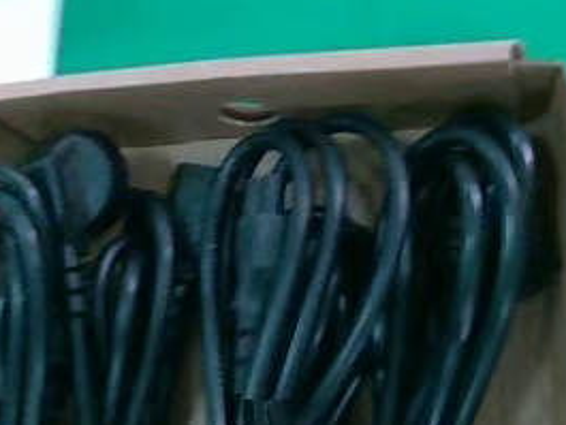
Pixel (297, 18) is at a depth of 29.0 centimetres.
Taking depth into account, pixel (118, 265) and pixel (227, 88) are 6.5 centimetres apart.
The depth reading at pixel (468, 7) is 27.4 centimetres.
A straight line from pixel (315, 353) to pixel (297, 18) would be 12.3 centimetres long.
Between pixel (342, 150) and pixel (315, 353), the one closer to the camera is pixel (315, 353).
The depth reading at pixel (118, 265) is 26.0 centimetres.
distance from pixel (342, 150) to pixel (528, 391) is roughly 8.8 centimetres
